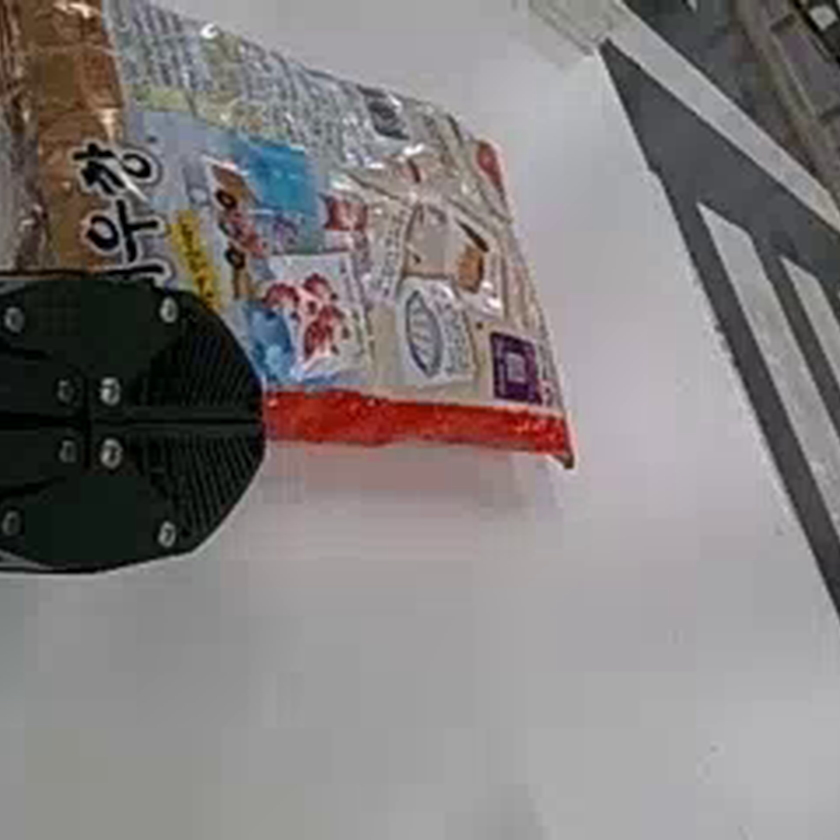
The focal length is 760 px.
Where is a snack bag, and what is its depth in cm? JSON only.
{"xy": [243, 180], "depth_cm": 23.0}
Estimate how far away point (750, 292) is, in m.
3.427
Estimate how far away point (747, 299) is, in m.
3.345
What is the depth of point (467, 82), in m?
0.488
